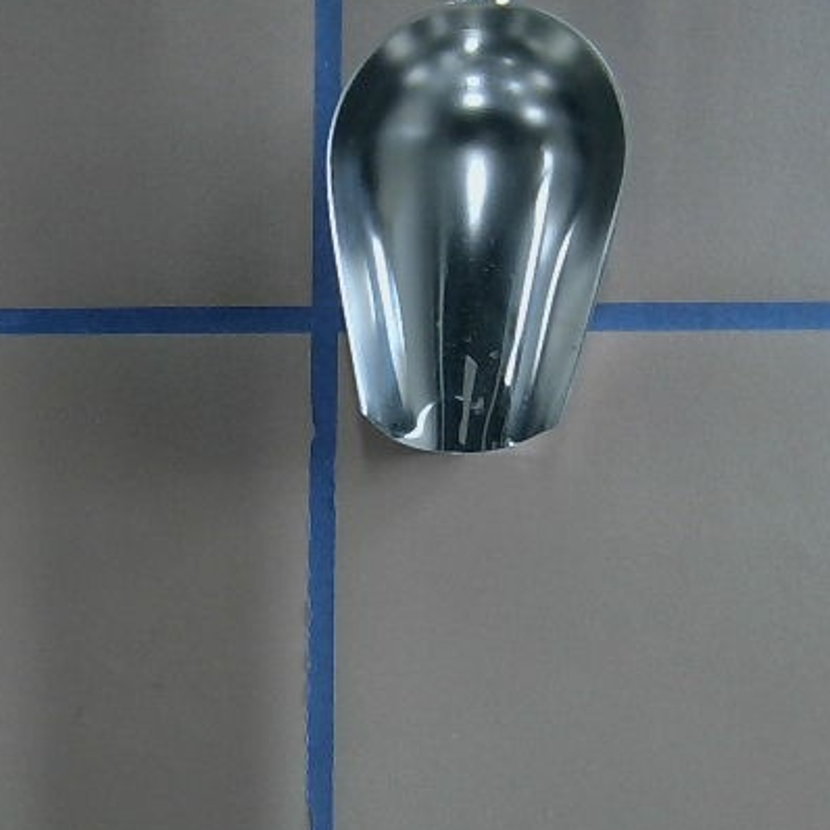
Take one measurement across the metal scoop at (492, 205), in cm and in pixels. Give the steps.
True span ~ 9.4 cm
Opposite edges: (328, 205), (616, 205)
Span in the image = 616 - 328 = 288 px
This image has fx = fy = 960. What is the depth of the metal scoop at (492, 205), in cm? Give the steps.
Distance = focal length * true span / span in the image = 960 * 9.4 / 288 = 31.3 cm
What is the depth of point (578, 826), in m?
0.353
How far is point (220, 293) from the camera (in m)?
0.364
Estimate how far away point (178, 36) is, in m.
0.365
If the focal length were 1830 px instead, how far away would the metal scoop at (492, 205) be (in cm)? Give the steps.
Distance = focal length * true span / span in the image = 1830 * 9.4 / 288 = 59.7 cm
